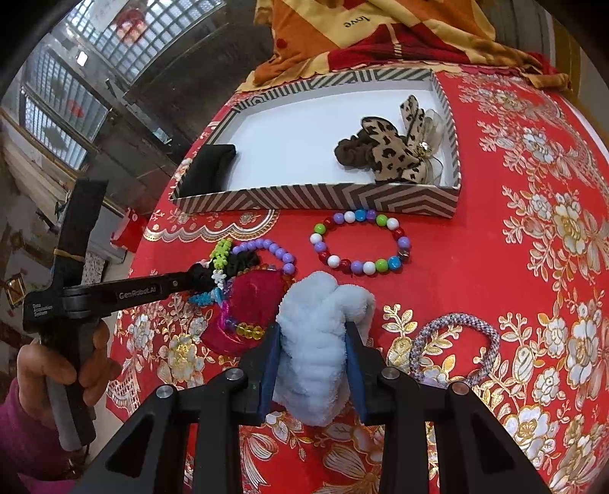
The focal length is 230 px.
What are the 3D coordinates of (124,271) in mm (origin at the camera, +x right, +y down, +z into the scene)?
(-1994, 26, 2001)

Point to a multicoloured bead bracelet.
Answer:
[360,243]

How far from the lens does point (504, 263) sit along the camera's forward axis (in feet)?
0.417

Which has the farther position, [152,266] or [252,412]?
[152,266]

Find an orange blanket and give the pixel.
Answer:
(373, 30)

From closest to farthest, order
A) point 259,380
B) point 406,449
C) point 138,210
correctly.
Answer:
point 406,449, point 259,380, point 138,210

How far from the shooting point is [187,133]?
92.8 centimetres

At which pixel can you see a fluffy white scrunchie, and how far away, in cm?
(319, 342), 10.8 cm

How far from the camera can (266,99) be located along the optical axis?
315 millimetres

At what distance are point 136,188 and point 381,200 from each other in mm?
2047

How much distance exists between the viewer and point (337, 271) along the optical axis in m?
0.177

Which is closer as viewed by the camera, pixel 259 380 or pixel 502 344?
pixel 259 380

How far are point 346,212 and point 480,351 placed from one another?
146mm

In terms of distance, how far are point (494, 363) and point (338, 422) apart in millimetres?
113

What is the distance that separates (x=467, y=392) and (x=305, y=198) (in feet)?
0.577

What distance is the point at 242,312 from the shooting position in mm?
166

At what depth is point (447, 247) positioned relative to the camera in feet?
0.495

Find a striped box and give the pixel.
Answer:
(315,198)

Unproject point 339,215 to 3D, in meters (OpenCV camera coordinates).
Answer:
(0.026, -0.044, 0.187)

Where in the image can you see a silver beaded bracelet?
[456, 346]

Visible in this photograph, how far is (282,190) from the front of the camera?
187 millimetres

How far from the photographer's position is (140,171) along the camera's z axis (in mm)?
1204
